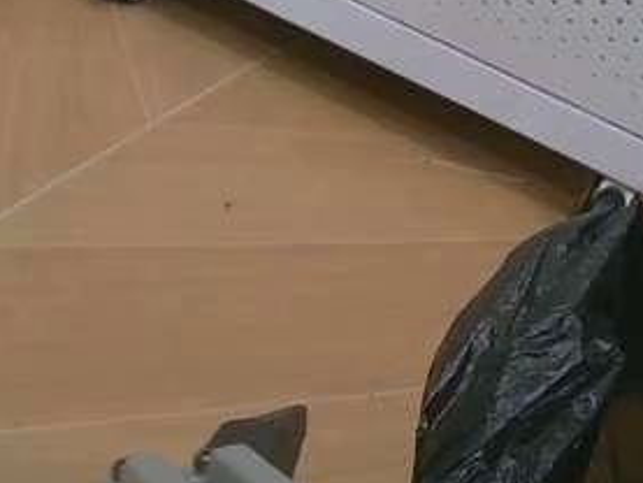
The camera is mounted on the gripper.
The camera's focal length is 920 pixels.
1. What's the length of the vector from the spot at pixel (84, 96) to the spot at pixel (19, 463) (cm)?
Looks like 34.4 centimetres.
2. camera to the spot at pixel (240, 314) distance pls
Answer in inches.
Depth: 22.9 inches.
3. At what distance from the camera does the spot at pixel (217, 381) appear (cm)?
Its depth is about 53.4 centimetres.
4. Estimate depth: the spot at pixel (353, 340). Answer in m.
Around 0.589 metres.
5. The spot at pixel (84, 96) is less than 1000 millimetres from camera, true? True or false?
True.
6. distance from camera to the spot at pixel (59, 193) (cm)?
I'd say 63.1 centimetres.
